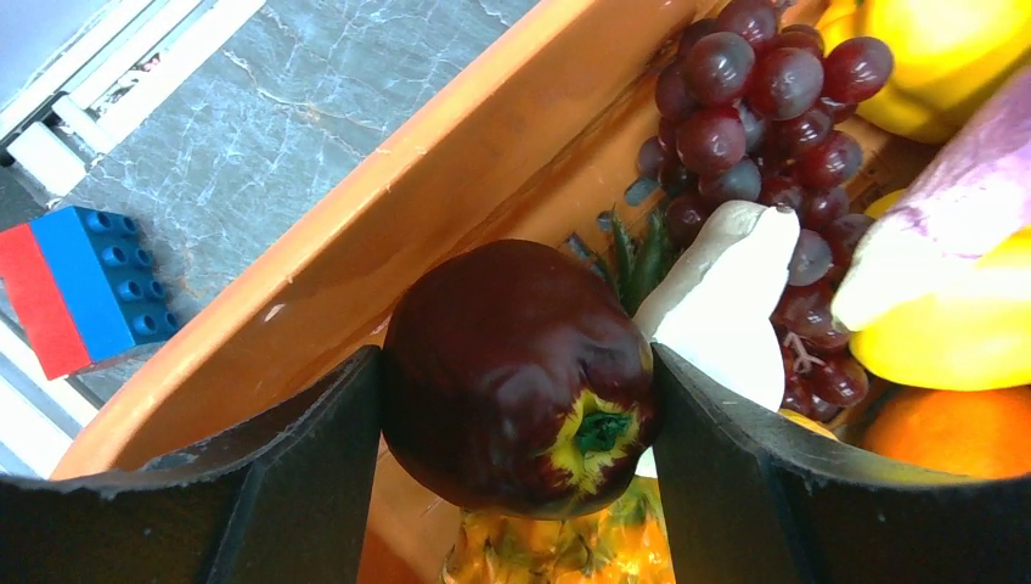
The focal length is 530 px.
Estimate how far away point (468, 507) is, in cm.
12.1
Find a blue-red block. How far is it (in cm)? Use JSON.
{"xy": [74, 285], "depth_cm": 21.4}
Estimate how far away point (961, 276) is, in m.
0.172
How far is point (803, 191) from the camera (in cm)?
18.1
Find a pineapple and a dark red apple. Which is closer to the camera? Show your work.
Pineapple: pixel (547, 554), depth ~ 15.1 cm
Dark red apple: pixel (511, 377), depth ~ 10.8 cm
Comparison: 10.8 < 15.1
Closer: dark red apple
